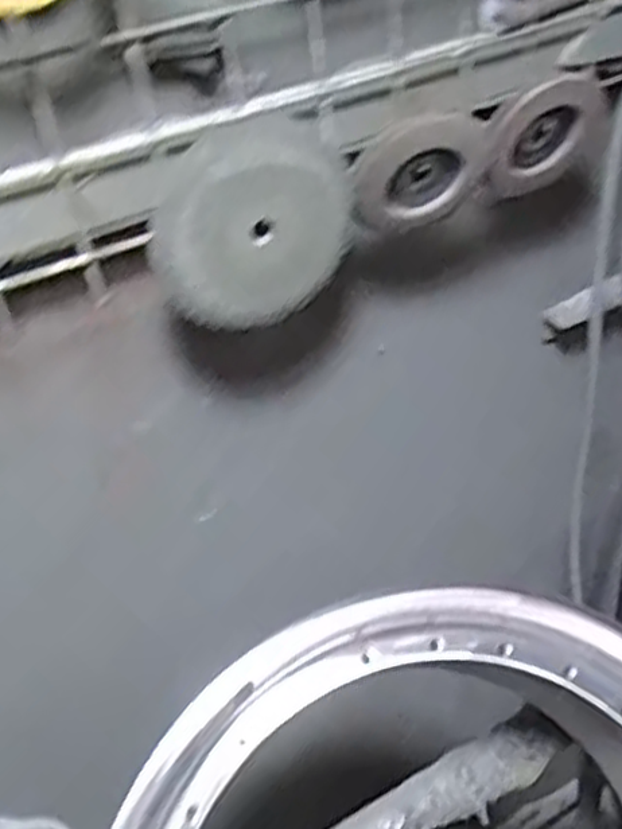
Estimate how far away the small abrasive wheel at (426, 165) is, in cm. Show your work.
Edges: (352, 168), (485, 168)
Real span ≈ 8.7 cm
Span in the image = 485 - 352 = 133 px
Focal length ≈ 910 px
Distance from the camera = focal length * real span / span in the image = 910 * 8.7 / 133 = 59.5 cm
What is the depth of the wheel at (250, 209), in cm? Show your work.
Edges: (249, 120), (249, 329)
Real span ≈ 12.8 cm
Span in the image = 329 - 120 = 209 px
Distance from the camera = focal length * real span / span in the image = 910 * 12.8 / 209 = 55.7 cm
